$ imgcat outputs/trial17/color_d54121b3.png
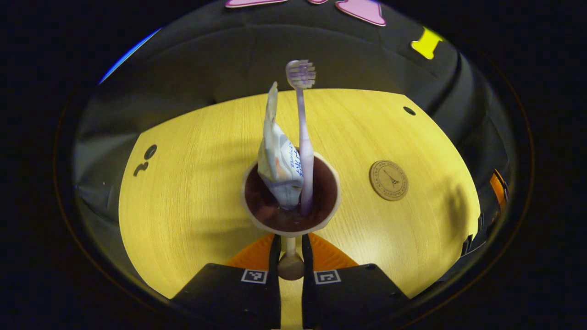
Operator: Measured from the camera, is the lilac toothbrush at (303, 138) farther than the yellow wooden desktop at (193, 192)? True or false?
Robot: False.
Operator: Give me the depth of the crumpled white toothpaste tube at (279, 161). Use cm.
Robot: 9.2
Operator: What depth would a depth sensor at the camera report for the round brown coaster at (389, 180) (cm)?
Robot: 23.5
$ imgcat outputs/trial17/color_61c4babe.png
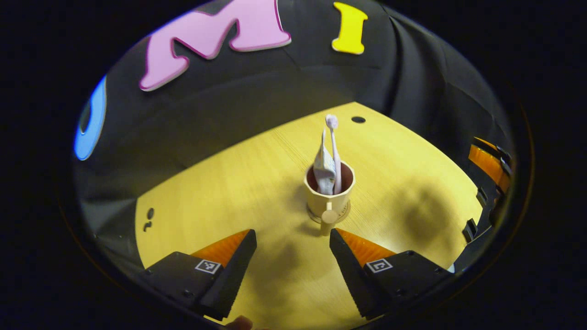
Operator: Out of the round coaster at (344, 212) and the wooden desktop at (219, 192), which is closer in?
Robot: round coaster
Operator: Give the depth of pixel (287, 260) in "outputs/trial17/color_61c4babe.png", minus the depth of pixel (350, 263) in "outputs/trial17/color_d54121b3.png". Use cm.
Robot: 14.7
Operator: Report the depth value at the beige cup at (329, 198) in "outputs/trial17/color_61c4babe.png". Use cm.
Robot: 18.4
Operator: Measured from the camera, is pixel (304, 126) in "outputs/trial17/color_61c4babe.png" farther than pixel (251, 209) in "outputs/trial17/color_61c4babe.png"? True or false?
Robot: True.
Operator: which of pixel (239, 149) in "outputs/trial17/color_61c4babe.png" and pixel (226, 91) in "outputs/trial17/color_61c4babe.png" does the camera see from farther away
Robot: pixel (239, 149) in "outputs/trial17/color_61c4babe.png"
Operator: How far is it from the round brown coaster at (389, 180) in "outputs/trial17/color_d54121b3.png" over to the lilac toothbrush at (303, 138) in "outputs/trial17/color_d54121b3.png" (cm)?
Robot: 22.0
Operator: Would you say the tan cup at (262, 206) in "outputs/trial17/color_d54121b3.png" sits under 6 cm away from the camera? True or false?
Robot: False.
